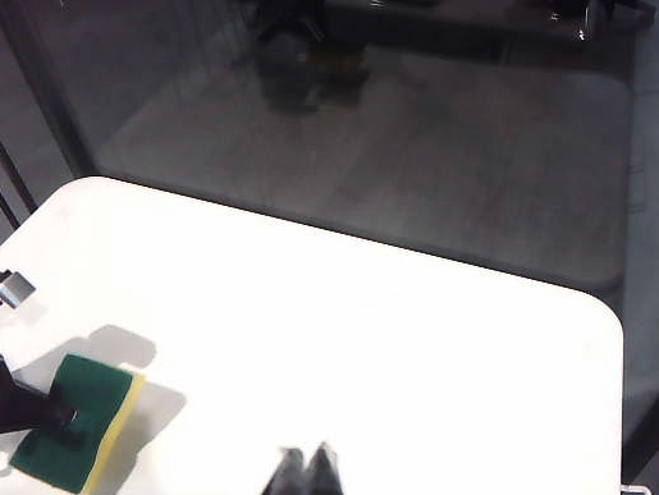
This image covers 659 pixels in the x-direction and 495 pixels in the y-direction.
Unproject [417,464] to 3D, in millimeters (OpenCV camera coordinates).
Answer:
(80, 197, 534)

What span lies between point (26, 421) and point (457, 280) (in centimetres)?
44.4

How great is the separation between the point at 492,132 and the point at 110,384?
1.366ft

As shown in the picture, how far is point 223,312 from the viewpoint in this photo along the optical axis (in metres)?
0.65

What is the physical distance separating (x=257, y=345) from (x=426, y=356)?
177 millimetres

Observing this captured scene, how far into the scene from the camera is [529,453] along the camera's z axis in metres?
0.54

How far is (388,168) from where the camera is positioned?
627 mm

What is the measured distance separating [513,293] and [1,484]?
53.5 centimetres

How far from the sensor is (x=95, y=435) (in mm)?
516

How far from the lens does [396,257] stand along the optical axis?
0.70m

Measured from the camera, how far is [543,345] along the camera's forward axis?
608 millimetres

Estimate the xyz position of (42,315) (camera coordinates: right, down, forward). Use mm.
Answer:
(-312, 73, 663)

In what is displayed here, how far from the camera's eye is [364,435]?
1.817 ft

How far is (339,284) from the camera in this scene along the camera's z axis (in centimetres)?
67.3

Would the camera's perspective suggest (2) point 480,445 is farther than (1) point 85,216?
No

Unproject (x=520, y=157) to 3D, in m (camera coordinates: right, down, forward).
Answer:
(0.188, -0.088, 0.562)

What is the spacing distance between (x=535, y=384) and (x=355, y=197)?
281 mm

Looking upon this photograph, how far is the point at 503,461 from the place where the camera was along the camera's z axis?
20.89 inches

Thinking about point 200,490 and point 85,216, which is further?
point 85,216

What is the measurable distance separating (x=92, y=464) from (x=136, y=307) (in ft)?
0.63

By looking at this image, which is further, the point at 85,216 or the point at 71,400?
the point at 85,216
